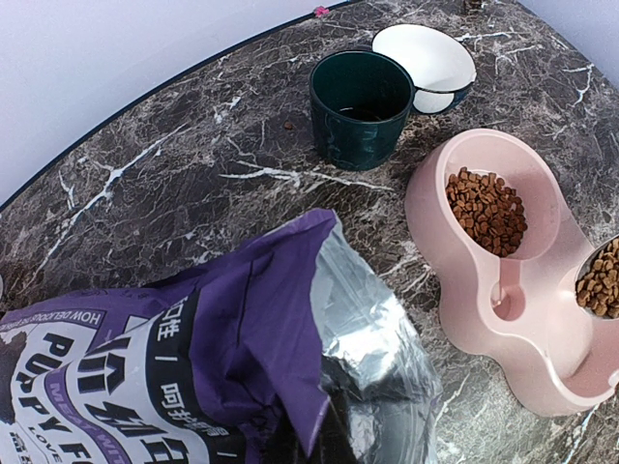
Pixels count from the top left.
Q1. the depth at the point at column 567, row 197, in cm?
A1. 29.8 centimeters

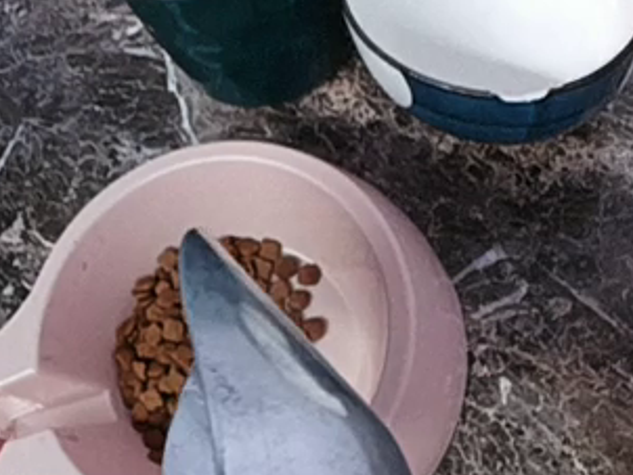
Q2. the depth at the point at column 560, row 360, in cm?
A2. 24.5 centimeters

